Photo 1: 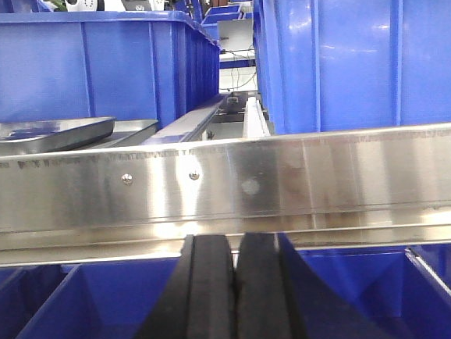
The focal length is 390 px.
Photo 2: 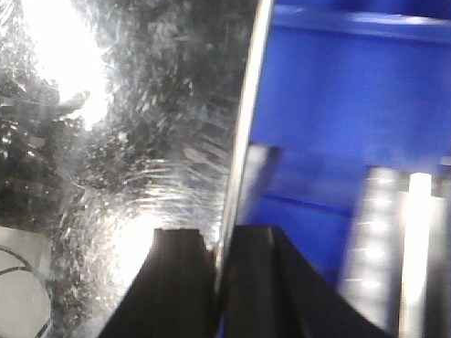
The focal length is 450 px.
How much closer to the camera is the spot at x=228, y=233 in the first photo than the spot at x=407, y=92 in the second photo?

106 mm

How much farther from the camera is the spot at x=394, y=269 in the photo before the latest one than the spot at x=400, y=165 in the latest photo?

405 mm

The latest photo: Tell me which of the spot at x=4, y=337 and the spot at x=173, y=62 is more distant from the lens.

The spot at x=4, y=337

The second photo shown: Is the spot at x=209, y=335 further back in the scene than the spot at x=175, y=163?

No

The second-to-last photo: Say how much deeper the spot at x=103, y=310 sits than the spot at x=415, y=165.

649 mm

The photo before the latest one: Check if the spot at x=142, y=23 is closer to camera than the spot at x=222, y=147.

No

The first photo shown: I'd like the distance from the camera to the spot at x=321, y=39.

311 mm

